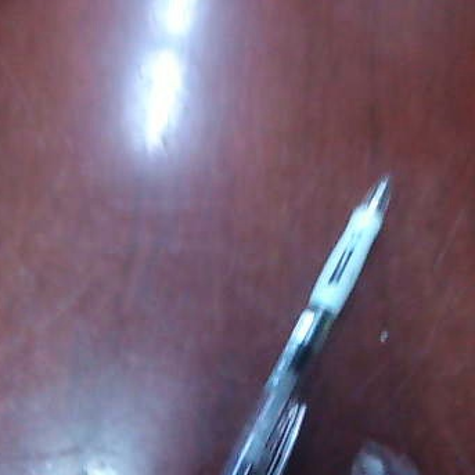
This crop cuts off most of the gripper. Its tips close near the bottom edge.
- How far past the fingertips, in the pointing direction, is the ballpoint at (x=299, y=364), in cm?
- 9.4 cm
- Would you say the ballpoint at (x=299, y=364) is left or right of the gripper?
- right
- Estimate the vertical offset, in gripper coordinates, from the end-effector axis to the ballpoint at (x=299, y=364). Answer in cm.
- down 6.2 cm
